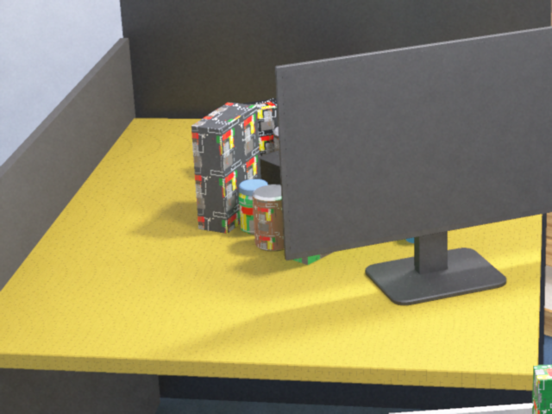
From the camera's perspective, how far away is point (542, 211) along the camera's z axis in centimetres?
275.1

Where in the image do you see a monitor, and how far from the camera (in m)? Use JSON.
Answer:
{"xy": [417, 154], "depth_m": 2.626}

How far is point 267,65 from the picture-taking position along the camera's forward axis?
356.2 cm

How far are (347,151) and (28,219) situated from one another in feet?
2.26

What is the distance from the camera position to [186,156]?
3.38 metres

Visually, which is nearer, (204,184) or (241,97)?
(204,184)

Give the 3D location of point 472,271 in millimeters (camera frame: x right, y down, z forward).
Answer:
(353, 115, 2729)

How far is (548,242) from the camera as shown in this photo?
434.9 cm

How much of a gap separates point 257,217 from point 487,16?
888 millimetres

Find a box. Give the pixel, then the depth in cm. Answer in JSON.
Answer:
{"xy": [224, 163], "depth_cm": 291.3}

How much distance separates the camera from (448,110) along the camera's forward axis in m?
2.62

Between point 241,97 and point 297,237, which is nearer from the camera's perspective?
point 297,237

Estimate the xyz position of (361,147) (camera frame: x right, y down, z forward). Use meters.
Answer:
(0.146, -0.101, 2.587)

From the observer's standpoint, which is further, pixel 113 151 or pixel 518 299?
pixel 113 151

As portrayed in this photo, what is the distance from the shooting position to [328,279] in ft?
9.02

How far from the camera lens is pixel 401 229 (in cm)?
266.9

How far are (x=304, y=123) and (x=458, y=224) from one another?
365 mm

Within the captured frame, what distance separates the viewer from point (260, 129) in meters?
3.20

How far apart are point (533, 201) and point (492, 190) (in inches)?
3.54
